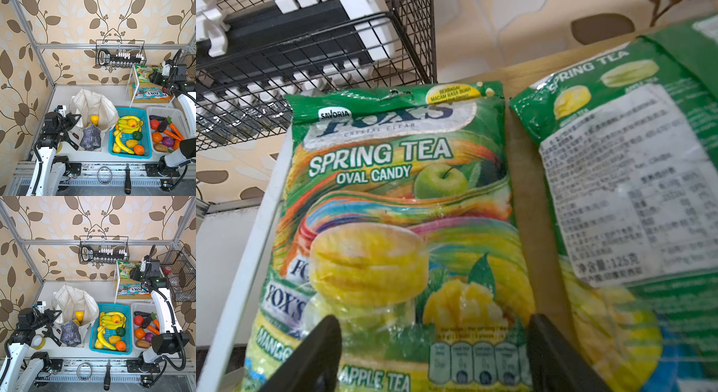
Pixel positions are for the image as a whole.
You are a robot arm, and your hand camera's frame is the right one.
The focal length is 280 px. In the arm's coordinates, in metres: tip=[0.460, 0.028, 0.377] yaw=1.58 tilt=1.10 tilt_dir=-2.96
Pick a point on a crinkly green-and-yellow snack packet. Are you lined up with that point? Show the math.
Crinkly green-and-yellow snack packet: at (393, 209)
Where the gripper would land, going straight down: (441, 334)
Gap right in the picture ≈ -0.018 m
Gap up in the picture ≈ 0.044 m
Picture right, in the arm's axes = (cos(yaw), sin(yaw)) = (cos(1.58), sin(1.58)) = (-0.009, 1.000)
Picture up, in the arm's axes = (-sin(yaw), cos(yaw)) = (-1.000, -0.009)
Move = gap right × picture right + gap up × picture up = -0.018 × (-0.009, 1.000) + 0.044 × (-1.000, -0.009) = (-0.044, -0.018) m
Target = tip + move = (0.460, 0.028) + (-0.044, -0.018) = (0.416, 0.010) m
Distance to move = √((-0.044)² + (-0.018)²) = 0.048 m
Lined up (within 0.02 m)? 0.048 ≥ 0.02, so no
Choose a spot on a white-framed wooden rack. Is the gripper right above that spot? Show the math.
White-framed wooden rack: at (250, 265)
Where the gripper would land, going straight down: (441, 334)
Gap right in the picture ≈ -0.100 m
Gap up in the picture ≈ 0.032 m
Picture right, in the arm's axes = (cos(yaw), sin(yaw)) = (cos(1.58), sin(1.58)) = (-0.009, 1.000)
Picture up, in the arm's axes = (-sin(yaw), cos(yaw)) = (-1.000, -0.009)
Move = gap right × picture right + gap up × picture up = -0.100 × (-0.009, 1.000) + 0.032 × (-1.000, -0.009) = (-0.031, -0.100) m
Target = tip + move = (0.460, 0.028) + (-0.031, -0.100) = (0.429, -0.072) m
Distance to move = √((-0.031)² + (-0.100)²) = 0.105 m
Lined up (within 0.02 m)? 0.105 ≥ 0.02, so no
